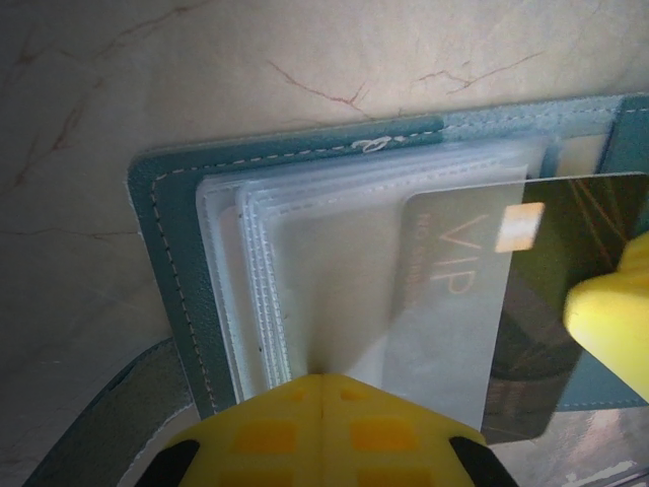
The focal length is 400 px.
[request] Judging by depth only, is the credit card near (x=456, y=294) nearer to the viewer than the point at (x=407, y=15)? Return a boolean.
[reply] false
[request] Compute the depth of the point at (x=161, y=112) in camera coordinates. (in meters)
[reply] 0.064
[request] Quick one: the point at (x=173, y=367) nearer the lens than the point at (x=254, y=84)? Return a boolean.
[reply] false
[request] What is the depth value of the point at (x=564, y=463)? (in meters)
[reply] 0.198
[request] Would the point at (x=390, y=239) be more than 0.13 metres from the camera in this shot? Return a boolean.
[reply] false
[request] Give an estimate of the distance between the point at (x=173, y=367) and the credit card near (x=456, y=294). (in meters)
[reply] 0.064
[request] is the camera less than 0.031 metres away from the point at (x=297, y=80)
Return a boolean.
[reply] false
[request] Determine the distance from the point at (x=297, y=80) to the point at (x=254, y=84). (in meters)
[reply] 0.007
